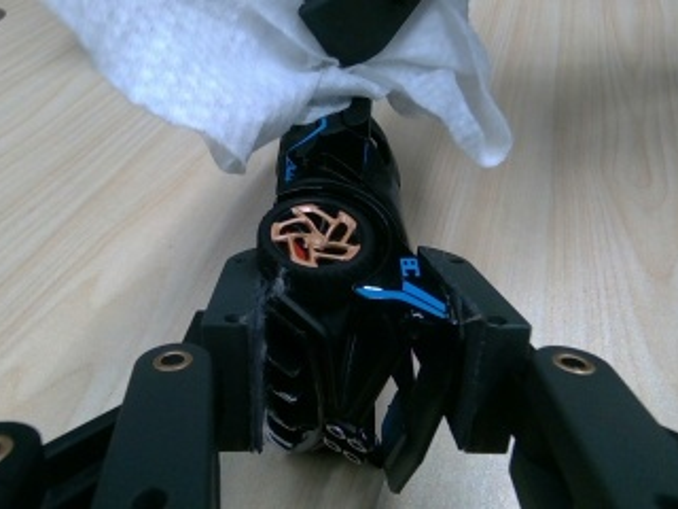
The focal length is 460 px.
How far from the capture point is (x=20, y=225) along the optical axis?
0.592ft

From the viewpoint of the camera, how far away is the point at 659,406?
0.137 m

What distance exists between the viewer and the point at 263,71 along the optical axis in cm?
10.9

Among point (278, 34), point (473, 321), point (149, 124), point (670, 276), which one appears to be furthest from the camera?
point (149, 124)

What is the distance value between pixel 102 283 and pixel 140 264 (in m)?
0.015

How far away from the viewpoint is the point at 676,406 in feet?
0.449

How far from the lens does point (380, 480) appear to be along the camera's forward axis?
0.121 metres

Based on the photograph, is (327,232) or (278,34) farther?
(278,34)

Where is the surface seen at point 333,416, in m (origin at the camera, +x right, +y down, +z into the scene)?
(-0.001, 0.029, 0.083)

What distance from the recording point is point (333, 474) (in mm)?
121

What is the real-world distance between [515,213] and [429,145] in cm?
5.5

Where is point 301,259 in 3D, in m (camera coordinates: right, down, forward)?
(-0.006, 0.001, 0.075)

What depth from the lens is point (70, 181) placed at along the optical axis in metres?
0.199

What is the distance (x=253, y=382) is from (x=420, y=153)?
0.169m

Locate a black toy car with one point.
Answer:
(320, 240)

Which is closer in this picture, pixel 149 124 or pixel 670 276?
pixel 670 276

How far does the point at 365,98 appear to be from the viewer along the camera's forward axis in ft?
0.369

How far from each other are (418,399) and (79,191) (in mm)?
181
